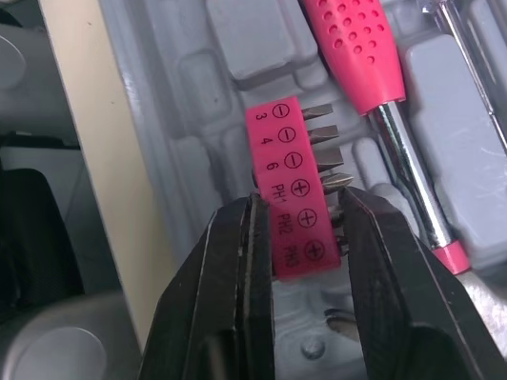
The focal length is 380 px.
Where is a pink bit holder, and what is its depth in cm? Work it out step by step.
Pixel: (280, 137)
Edges: (271, 102), (308, 272)
Span in the image = √((308 - 271)² + (272 - 102)²) = 174 px
True span ≈ 4.8 cm
Distance = focal length × true span / span in the image = 380 × 4.8 / 174 = 10.5 cm
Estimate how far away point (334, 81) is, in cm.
12.2
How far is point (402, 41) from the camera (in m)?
0.121
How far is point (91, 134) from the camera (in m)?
0.137
